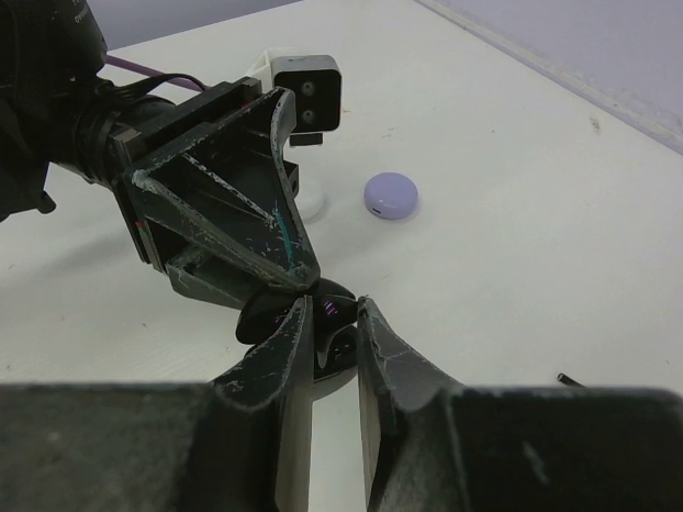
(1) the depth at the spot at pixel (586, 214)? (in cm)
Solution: 40.3 cm, roughly.
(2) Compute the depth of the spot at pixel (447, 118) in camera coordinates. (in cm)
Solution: Its depth is about 48.9 cm.
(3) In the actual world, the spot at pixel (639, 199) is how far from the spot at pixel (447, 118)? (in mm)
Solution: Around 213 mm.
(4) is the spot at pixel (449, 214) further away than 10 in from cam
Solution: Yes.
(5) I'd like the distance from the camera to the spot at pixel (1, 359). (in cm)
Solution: Around 29.8 cm.
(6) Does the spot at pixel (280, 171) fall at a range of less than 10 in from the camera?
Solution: Yes.
